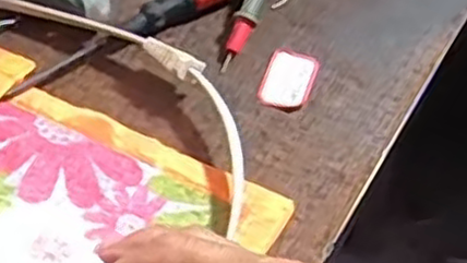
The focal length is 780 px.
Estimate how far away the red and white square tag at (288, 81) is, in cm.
39.7
